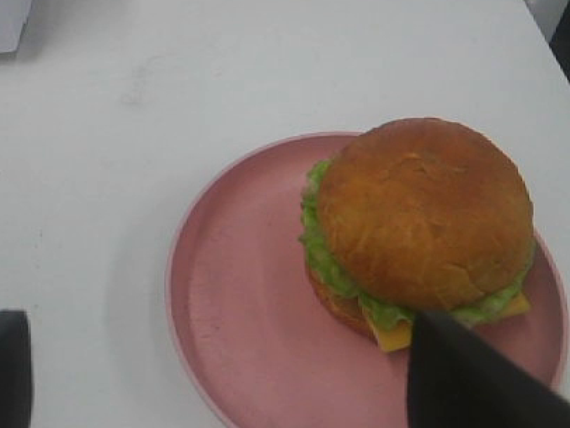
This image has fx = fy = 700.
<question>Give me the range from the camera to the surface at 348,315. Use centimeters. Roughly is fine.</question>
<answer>About 37cm.</answer>
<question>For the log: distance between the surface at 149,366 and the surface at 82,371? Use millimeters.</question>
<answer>Roughly 35mm in a straight line.</answer>
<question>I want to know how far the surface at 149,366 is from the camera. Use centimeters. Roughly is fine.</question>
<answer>It's 37cm away.</answer>
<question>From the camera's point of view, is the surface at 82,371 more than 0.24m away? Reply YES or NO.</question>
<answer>YES</answer>
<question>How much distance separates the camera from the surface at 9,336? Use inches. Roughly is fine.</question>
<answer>I'd estimate 4in.</answer>
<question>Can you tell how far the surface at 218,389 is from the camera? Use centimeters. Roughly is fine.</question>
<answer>I'd estimate 36cm.</answer>
